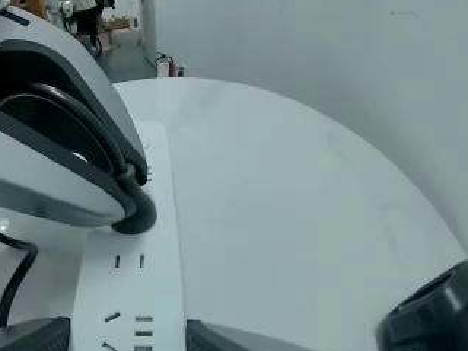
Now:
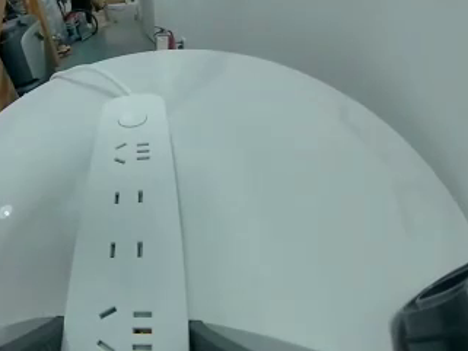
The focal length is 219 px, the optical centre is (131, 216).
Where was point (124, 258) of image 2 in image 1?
[127, 269]
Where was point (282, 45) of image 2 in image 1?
[276, 73]
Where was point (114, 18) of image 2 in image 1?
[117, 42]
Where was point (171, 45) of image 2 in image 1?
[171, 72]
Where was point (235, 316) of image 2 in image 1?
[228, 321]
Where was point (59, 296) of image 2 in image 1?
[64, 301]
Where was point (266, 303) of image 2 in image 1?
[257, 310]
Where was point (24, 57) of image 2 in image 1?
hidden
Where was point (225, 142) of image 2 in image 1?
[220, 164]
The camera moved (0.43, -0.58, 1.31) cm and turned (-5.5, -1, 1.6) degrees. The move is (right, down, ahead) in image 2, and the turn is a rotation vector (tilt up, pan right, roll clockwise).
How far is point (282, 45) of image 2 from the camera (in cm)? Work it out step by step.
Match in image 1: (276, 73)
Lens distortion: too large to triangulate
Depth by eye ≈ 37.9 cm
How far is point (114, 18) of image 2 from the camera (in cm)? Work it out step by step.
Match in image 1: (117, 42)
Lens distortion: too large to triangulate
Depth by eye ≈ 316.9 cm
